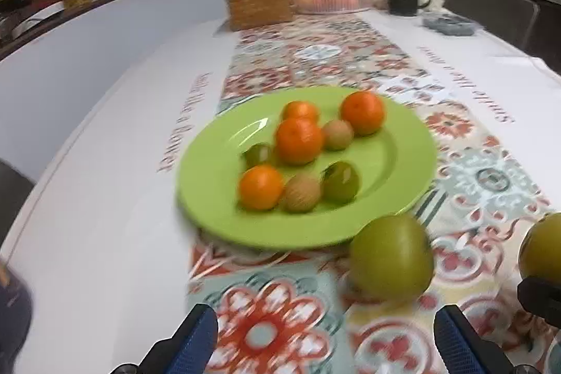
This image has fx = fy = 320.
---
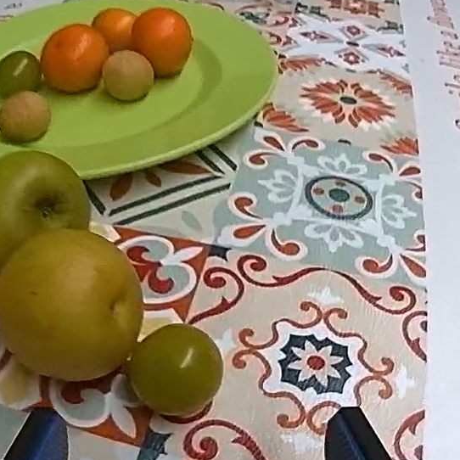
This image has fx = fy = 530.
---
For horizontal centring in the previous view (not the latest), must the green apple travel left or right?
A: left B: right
A
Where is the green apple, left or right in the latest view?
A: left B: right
A
